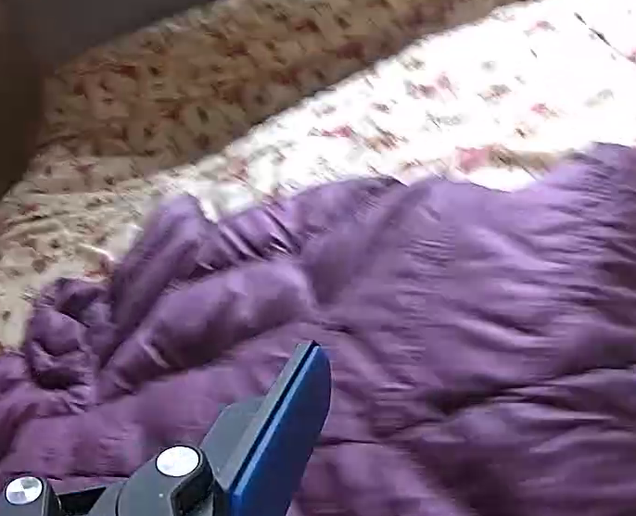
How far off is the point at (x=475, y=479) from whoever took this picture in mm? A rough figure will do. 155 mm
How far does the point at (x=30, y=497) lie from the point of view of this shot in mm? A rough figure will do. 76 mm
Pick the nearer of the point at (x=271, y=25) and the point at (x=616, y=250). the point at (x=616, y=250)
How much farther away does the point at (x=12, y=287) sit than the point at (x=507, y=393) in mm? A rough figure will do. 456 mm
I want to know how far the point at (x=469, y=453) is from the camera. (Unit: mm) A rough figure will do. 159 mm
